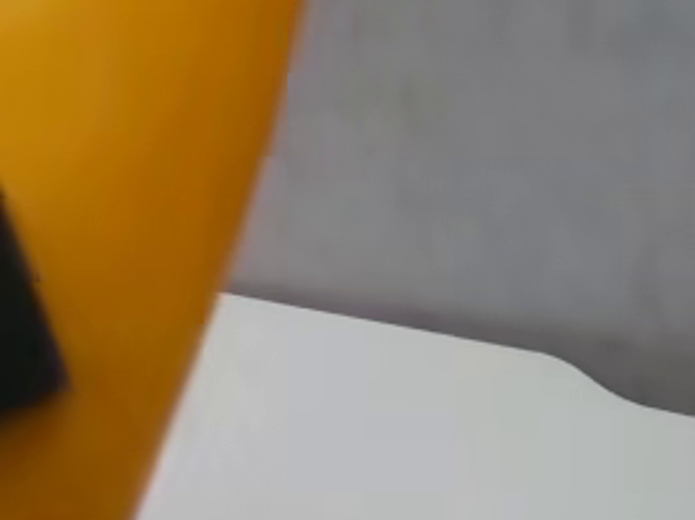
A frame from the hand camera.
- what depth is the point at <257, 299> at
Give it in cm. Answer in JSON.
- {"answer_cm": 76.2}
- What's the depth of the point at <189, 518> in this frame (cm)? Answer in JSON.
- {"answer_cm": 57.6}
- In this picture, how far from the camera is the point at <312, 77> (cm)? Answer in JSON.
- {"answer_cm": 67.6}
- In this picture, how far from the camera is the point at <502, 116> (cm)? Answer in JSON.
- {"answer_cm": 63.0}
- camera to the point at <502, 40> distance pls
Give it in cm. Answer in JSON.
- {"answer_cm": 61.2}
